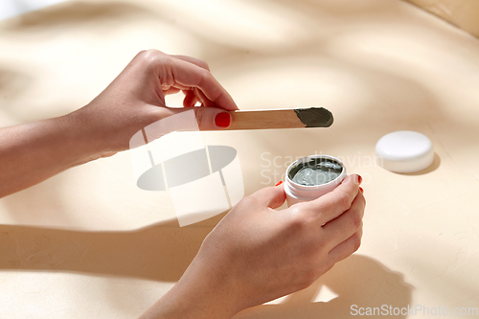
Q: From end to end, how long is the cosmetic jar at pixel (312, 177)?
A: 5.1 cm.
Q: How wide is the flat wooden stick at pixel (281, 119) where the fingers would close on it?
A: 1.5 cm.
Q: Order the white jar lid at pixel (404, 151) and the cosmetic jar at pixel (312, 177) by distance to the camera: which is closest?
A: The cosmetic jar.
